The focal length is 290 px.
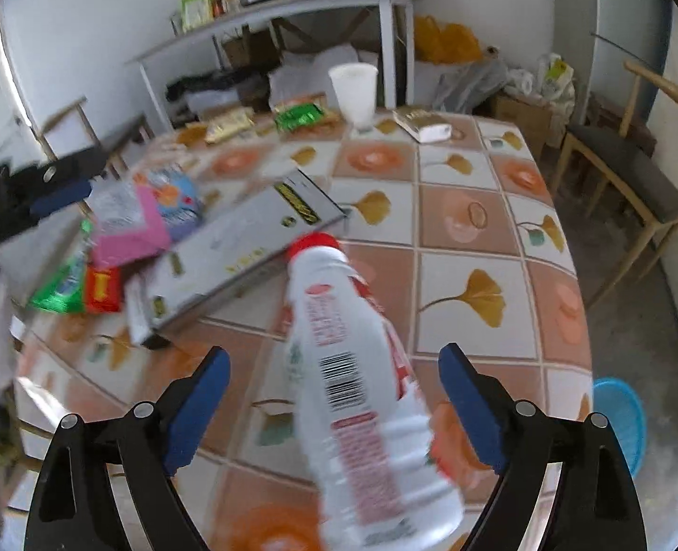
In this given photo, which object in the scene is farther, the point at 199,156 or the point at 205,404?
the point at 199,156

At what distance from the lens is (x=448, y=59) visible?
3.730 feet

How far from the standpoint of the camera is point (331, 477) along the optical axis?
9.5 cm

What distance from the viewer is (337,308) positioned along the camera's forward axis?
146 mm

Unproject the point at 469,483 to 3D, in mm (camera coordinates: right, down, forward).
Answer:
(76, 120, 124)

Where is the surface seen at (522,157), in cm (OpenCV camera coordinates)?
(25.5, -16.3, 32.2)

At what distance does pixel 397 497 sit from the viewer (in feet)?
0.267

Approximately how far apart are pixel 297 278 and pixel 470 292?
5.10 inches

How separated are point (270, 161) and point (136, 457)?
0.367 metres

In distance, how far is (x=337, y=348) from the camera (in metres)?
0.129

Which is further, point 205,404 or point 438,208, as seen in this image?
point 438,208

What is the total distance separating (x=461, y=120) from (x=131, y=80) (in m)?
1.871

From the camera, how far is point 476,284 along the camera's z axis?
0.208 m

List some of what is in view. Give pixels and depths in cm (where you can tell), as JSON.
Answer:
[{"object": "tiled-pattern tablecloth", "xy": [470, 266], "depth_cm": 22.0}, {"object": "blue basket", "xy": [621, 421]}, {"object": "red cap", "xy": [317, 243], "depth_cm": 19.2}, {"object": "white cup", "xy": [356, 91], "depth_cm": 35.6}, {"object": "small white box", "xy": [422, 126], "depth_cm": 33.3}, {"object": "grey box", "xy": [243, 247], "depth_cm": 22.0}]

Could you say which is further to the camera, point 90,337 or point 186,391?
point 90,337

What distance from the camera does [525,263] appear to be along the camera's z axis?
0.704ft

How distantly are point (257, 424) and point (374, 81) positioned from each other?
0.431 m

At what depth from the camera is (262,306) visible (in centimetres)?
21.7
